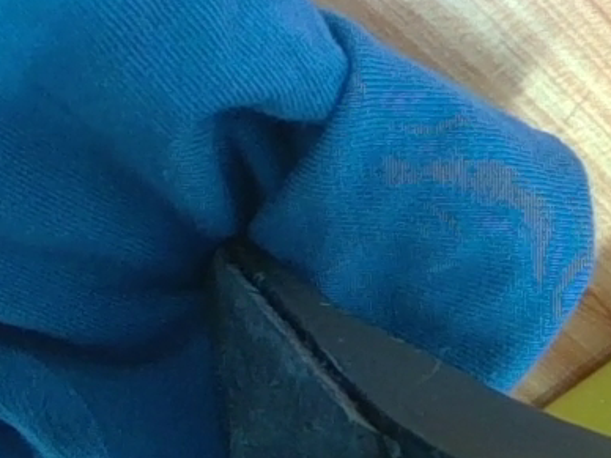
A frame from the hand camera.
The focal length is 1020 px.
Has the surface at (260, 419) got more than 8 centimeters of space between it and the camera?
yes
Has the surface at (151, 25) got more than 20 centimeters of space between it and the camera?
no
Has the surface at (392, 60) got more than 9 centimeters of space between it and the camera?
yes
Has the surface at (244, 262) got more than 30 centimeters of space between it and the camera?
no
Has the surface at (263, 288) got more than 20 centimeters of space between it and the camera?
no
